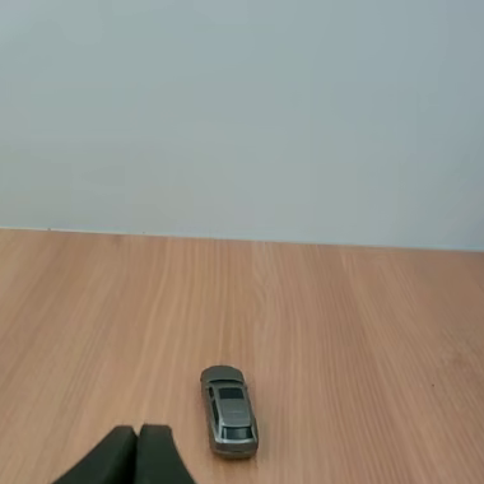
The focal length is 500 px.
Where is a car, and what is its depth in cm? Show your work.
Pixel: (232, 420)
Endpoints: (206, 415), (252, 408)
Apparent size = √((252 - 206)² + (415 - 408)²) = 47 px
Physical size ≈ 2.5 cm
Distance = focal length × physical size / apparent size = 500 × 2.5 / 47 = 26.6 cm
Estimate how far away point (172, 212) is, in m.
0.476
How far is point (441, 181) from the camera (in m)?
0.442
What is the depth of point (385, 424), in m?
0.294
